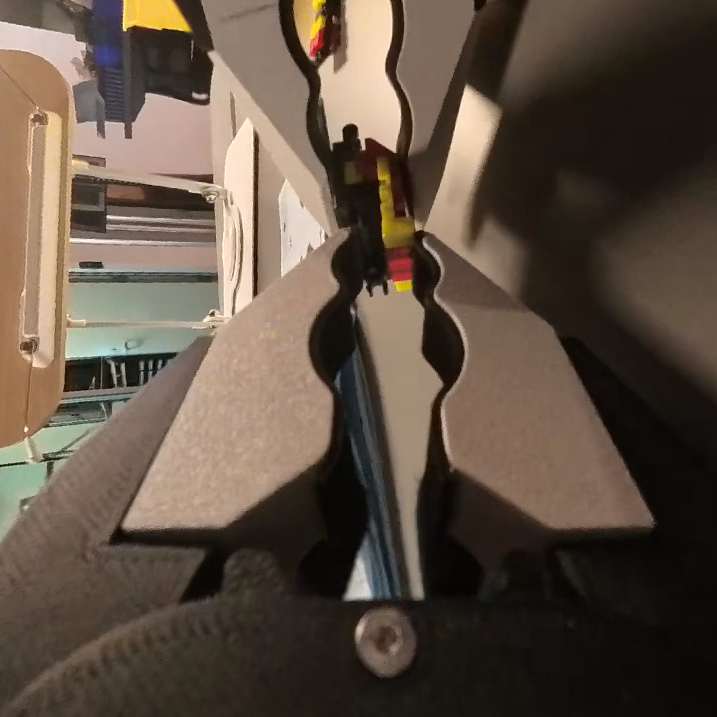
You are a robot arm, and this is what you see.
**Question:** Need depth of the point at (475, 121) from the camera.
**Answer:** 148 millimetres.

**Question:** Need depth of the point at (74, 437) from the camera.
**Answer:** 5187 millimetres.

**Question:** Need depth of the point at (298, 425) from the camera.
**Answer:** 80 millimetres.

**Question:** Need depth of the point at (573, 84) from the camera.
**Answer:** 111 millimetres.

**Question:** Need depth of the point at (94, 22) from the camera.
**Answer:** 1919 millimetres.

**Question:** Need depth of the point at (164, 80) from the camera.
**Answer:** 2474 millimetres.

